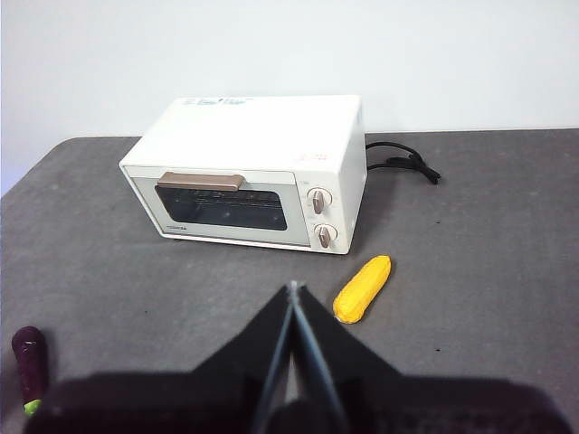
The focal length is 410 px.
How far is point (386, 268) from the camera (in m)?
0.635
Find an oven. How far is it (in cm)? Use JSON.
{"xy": [258, 172], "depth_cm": 58.6}
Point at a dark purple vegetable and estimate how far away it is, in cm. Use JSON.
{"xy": [30, 360], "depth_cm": 60.7}
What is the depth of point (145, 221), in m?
0.849
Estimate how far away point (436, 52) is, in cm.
79.8
